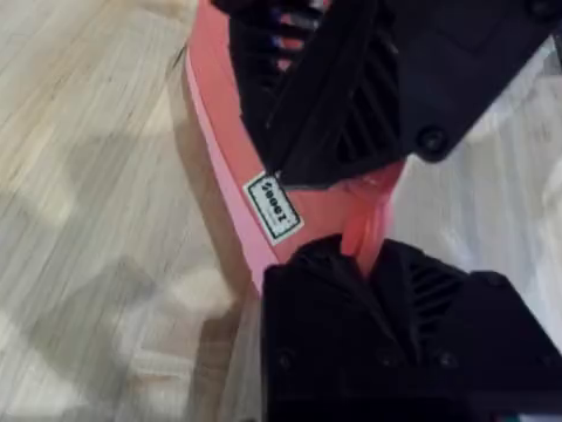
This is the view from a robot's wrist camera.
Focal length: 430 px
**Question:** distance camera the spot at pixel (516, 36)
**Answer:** 95 mm

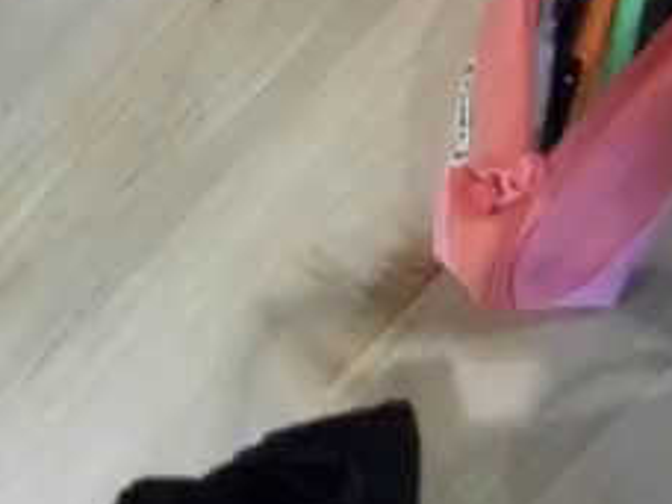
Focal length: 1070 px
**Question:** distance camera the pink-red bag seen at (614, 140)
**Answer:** 345 mm

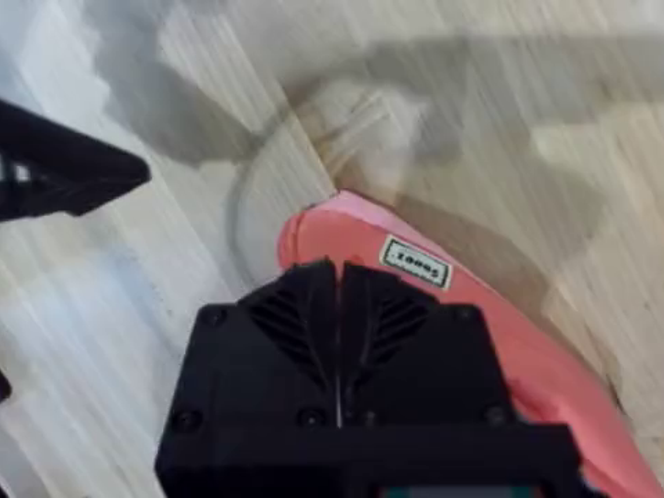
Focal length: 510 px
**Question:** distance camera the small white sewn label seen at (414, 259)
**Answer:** 253 mm

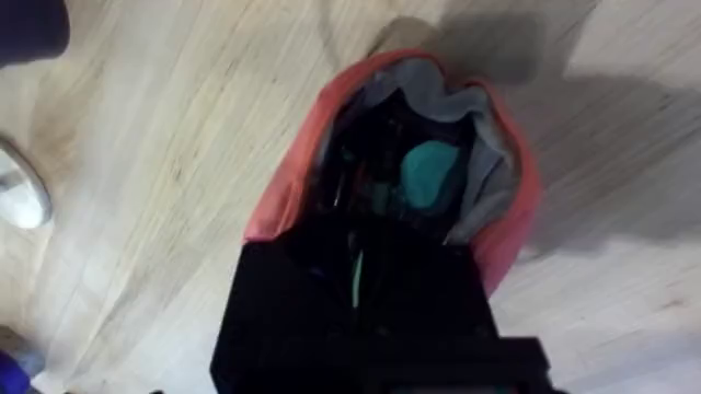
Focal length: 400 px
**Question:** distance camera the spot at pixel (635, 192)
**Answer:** 196 mm

